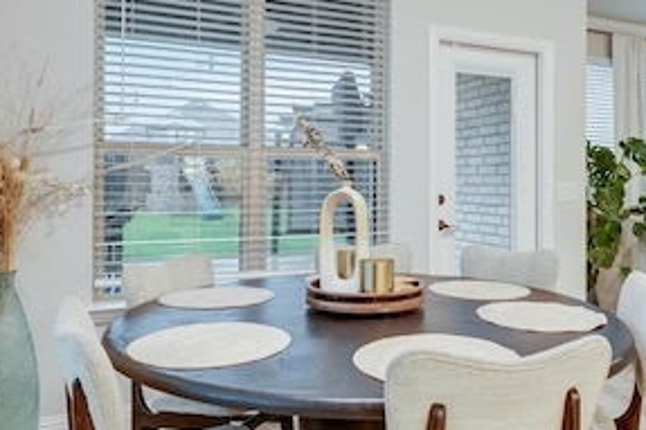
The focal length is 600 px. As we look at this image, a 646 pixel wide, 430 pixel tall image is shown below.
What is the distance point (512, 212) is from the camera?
3729 mm

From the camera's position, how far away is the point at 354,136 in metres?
3.22

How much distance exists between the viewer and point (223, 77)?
9.66 feet

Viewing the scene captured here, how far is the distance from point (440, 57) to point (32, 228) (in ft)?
7.37

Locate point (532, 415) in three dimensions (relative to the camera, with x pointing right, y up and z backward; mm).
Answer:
(378, -356, -1052)

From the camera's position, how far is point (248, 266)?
305 cm

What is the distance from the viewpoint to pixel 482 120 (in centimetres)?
368

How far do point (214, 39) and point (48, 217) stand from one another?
43.0 inches

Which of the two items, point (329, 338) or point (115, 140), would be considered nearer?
point (329, 338)

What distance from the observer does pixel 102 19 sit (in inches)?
108

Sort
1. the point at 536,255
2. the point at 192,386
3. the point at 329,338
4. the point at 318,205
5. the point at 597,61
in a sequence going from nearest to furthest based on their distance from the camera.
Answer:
1. the point at 192,386
2. the point at 329,338
3. the point at 536,255
4. the point at 318,205
5. the point at 597,61

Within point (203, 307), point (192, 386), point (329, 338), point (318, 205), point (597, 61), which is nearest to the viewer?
point (192, 386)

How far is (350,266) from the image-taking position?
185 cm

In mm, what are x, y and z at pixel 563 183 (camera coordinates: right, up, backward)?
(1570, 207, -3730)

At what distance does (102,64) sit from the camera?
9.05 feet

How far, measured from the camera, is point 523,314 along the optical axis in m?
1.66

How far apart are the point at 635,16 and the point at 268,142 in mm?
4179

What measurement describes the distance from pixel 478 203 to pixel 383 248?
52.2 inches

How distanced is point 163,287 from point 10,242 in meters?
0.65

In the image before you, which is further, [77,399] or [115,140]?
[115,140]

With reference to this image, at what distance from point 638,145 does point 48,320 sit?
164 inches

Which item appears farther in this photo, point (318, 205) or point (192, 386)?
point (318, 205)

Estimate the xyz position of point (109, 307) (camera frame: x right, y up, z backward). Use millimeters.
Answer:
(-922, -400, -2775)
